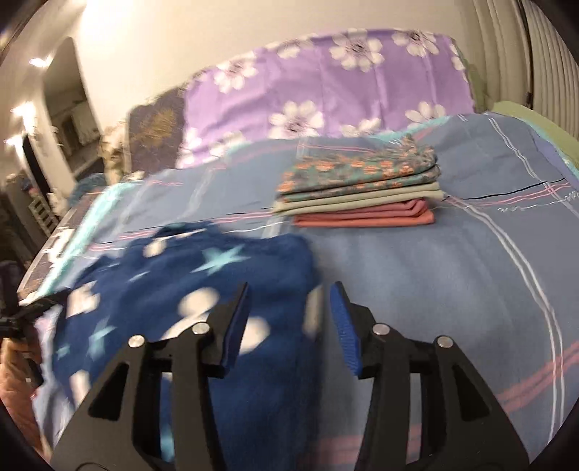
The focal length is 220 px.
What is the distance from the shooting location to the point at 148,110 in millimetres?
1011

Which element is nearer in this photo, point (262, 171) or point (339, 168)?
point (339, 168)

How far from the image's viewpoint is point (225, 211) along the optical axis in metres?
0.508

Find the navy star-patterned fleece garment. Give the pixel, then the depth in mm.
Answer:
(188, 290), 203 mm

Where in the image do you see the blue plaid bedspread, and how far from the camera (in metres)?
[452,283], 0.185 metres

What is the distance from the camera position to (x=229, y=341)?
0.077 metres

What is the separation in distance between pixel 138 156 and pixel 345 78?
1216mm

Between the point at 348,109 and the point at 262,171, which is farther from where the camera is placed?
the point at 348,109

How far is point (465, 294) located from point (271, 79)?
1.041 metres

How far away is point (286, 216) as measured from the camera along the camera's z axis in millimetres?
355

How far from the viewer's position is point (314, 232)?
30.9 centimetres

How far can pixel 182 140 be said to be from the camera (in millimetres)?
1006

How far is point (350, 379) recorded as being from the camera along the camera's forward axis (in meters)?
0.153

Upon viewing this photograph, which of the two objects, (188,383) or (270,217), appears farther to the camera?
(270,217)

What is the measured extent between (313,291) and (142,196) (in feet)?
2.552

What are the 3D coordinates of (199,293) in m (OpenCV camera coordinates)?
(-0.088, 0.062, 0.198)

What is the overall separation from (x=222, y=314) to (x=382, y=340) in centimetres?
6.6

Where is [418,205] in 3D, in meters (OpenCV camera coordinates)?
(0.163, -0.031, 0.249)

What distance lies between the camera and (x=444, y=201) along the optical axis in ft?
1.014
